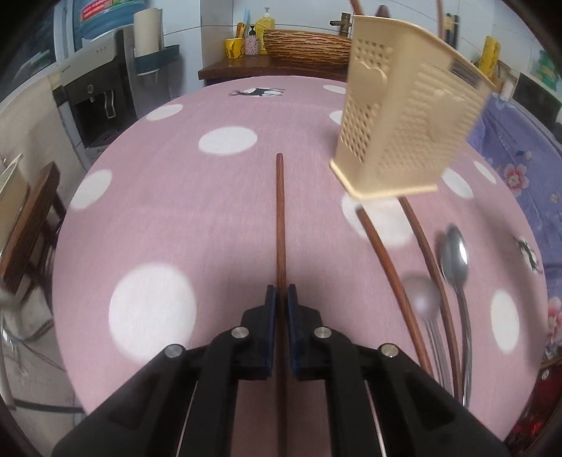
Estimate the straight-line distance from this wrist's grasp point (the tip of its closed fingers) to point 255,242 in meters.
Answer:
0.042

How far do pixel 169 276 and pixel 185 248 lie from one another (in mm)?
25

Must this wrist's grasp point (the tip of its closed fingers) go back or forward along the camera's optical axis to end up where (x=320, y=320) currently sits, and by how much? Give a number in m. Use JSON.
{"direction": "back", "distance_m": 0.042}

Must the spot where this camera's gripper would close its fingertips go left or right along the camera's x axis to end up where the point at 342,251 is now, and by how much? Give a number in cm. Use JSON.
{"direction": "right", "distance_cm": 4.5}

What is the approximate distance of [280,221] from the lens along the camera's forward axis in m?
0.165

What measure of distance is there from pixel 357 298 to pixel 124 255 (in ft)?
0.581

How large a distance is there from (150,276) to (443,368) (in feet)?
0.730

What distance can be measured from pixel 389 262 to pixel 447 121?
0.131m

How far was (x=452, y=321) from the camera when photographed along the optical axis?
0.120 metres

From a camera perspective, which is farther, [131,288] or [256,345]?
[131,288]

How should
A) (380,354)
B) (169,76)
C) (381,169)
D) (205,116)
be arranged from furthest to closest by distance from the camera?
(169,76)
(205,116)
(381,169)
(380,354)

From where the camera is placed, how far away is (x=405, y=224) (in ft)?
0.565

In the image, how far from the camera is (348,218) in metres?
0.171

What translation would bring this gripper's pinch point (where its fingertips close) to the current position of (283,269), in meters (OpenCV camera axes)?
(0.002, -0.013, 0.011)

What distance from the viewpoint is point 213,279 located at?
0.135m

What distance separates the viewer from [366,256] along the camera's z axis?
151mm

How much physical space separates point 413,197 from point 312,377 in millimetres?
205

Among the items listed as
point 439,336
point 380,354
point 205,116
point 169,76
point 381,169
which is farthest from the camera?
point 169,76

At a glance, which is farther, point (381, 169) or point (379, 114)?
point (381, 169)

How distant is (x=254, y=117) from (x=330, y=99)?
7.00 inches

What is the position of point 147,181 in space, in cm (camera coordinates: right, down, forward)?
(-14.0, -5.8, 18.8)

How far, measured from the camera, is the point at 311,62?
1.823 ft

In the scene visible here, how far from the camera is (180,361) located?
0.199 ft

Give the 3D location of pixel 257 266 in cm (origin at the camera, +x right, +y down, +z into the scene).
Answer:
(-1.6, 2.0, 14.2)

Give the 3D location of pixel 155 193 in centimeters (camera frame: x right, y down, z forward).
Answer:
(-12.1, -4.2, 17.8)

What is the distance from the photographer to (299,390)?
98mm

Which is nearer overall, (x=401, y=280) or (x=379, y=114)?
(x=379, y=114)
